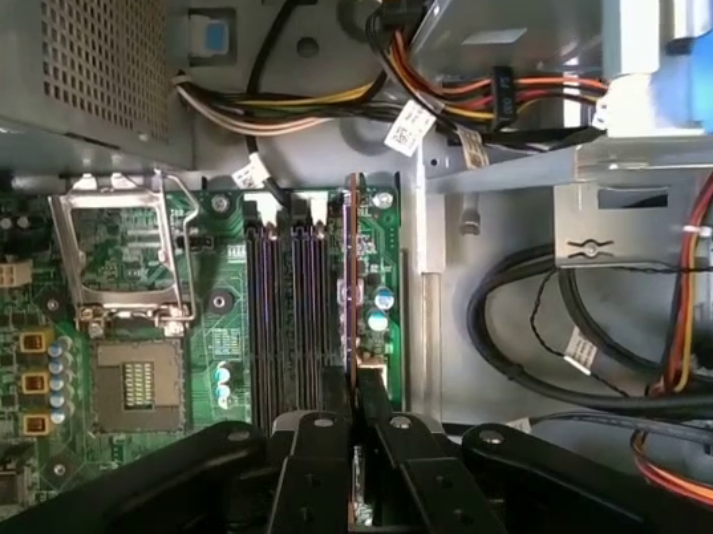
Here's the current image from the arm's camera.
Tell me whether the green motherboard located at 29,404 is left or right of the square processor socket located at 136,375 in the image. left
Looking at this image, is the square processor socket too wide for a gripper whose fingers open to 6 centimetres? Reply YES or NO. NO
